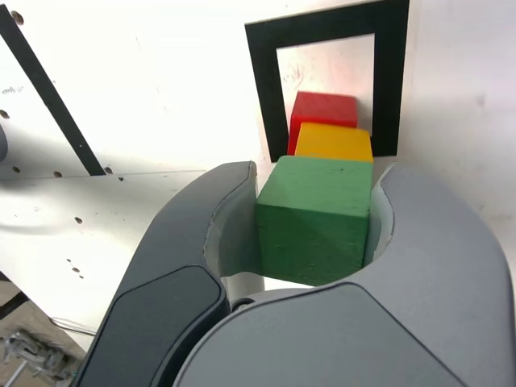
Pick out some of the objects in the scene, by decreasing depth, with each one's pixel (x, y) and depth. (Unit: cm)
1. red block: [310, 107], 20.3 cm
2. yellow block: [314, 139], 17.7 cm

